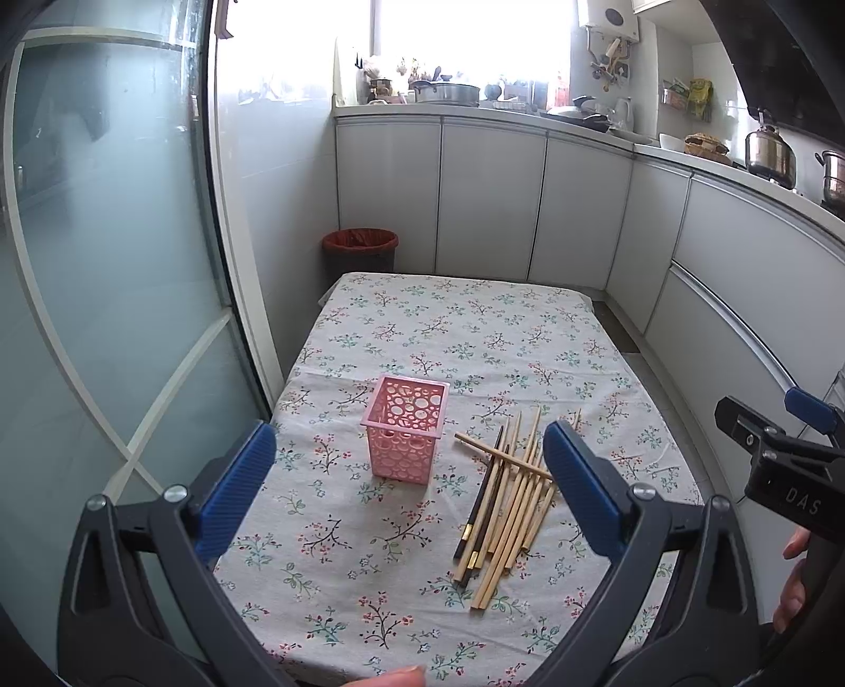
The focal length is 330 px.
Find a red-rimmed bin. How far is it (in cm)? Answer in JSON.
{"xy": [347, 249], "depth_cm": 99.4}
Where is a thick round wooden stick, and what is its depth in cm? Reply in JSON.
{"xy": [468, 439], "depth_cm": 39.1}
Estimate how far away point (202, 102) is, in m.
0.248
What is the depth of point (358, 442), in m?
0.394
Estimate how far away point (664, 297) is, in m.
0.855
